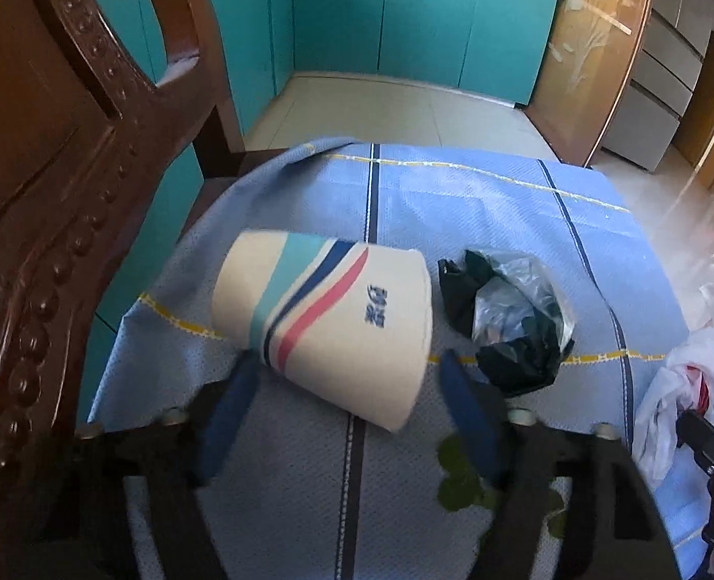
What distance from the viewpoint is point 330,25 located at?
110.0cm

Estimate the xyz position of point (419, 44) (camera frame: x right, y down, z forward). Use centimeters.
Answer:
(31.5, -117.8, 116.5)

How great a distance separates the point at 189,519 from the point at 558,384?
0.175 meters

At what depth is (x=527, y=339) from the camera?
11.6 cm

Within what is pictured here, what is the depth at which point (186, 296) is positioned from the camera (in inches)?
6.00

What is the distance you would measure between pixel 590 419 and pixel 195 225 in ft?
0.810

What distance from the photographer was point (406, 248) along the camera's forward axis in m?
0.189

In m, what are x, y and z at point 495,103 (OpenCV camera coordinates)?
(0.770, -1.003, 1.379)

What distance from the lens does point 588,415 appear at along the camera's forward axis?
13.1 centimetres

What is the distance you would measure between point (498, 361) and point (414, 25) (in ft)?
5.267

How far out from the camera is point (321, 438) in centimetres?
12.8

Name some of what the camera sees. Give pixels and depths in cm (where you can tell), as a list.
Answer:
- carved wooden chair [51, 160]
- paper cup [329, 326]: 11.0 cm

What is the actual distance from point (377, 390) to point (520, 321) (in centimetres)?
6.7

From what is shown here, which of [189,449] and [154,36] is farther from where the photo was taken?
[154,36]

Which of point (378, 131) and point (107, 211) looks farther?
point (378, 131)

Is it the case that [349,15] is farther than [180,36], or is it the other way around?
[349,15]

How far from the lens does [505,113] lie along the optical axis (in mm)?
1317

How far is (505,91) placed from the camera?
51.70 inches
